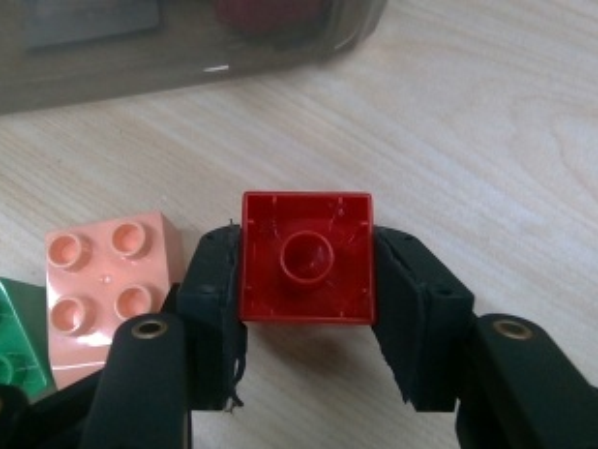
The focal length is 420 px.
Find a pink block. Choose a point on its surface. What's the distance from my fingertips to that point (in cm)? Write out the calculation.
Where the fingertips would meet: pixel (301, 256), depth: about 11.2 cm
Pink block: pixel (109, 281), depth: about 10.5 cm
Ahead = object depth - fingertip depth = 10.5 - 11.2 = -0.7 cm
Right of the fingertips: about -4.8 cm
Down from the fingertips: about 0.6 cm
Straight-line distance = sqrt(ahead^2 + right^2 + down^2) = sqrt((-0.7)^2 + (-4.8)^2 + 0.6^2) = 4.9 cm
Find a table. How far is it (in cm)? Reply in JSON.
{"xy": [535, 146], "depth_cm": 12.9}
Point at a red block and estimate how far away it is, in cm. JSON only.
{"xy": [306, 256], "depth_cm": 9.3}
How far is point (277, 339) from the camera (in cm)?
11.8
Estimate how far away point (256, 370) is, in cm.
11.6
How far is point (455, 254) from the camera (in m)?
0.122
